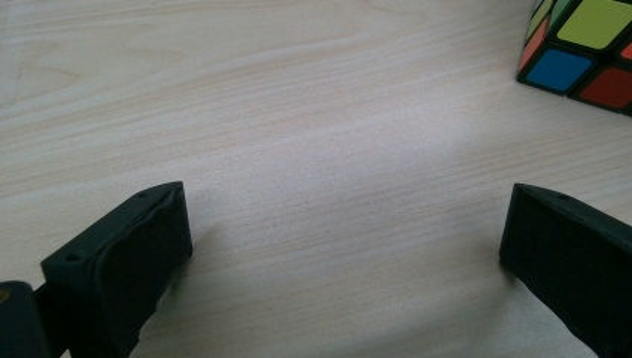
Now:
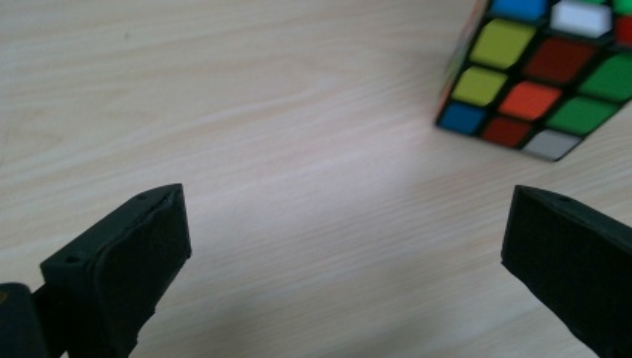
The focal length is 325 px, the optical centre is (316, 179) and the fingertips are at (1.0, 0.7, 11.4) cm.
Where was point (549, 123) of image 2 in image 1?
out of view
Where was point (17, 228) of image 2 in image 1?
[29, 173]
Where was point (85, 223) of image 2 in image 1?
[103, 171]
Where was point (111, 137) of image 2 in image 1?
[134, 77]
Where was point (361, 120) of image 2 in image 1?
[427, 69]
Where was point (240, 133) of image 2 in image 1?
[283, 78]
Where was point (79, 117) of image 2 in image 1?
[99, 53]
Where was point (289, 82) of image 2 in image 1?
[341, 23]
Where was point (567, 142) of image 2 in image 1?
out of view
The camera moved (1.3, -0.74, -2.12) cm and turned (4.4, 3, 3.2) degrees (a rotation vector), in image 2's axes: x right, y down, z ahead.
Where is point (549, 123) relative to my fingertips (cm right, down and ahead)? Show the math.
Same point in image 1: out of view, so can't triangulate
Depth by eye: about 12.7 cm
Right of the camera = (x - centre x) * depth / focal length = (549 - 316) * 12.7 / 325 = 9.1 cm
Down from the camera = (y - centre y) * depth / focal length = (123 - 179) * 12.7 / 325 = -2.2 cm
From the fingertips = (right, down, depth) - fingertips = (9.1, -2.2, 12.7) - (1.0, 0.7, 11.4) = (8.1, -2.9, 1.3) cm
If I closed now, would that point be between the fingertips? no
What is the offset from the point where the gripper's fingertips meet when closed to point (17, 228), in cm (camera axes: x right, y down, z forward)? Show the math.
Same point in image 1: (29, 173)
Lens distortion: small
With the camera's turn undone = (29, 173) rotated by (-4.4, -3, -3.2) degrees = (-3, 216)
Disparity in x = -3 - 17 = -20 px
Pixels from centre = -3 - 316 = -319 px
Depth = (focal length * move right - pixels from centre * move ahead) / disparity = (325 * 1.3 - (-319) * (-2.12)) / (-20) = (422.5 - 676.28) / (-20) = -253.78 / (-20) = 12.7 cm
Right of the camera = (x - centre x) * depth / focal length = (17 - 316) * 12.7 / 325 = -11.7 cm
Down from the camera = (y - centre y) * depth / focal length = (228 - 179) * 12.7 / 325 = 1.9 cm
From the fingertips = (right, down, depth) - fingertips = (-11.7, 1.9, 12.7) - (1.0, 0.7, 11.4) = (-12.7, 1.2, 1.3) cm
If I closed now, would that point be between the fingertips? no
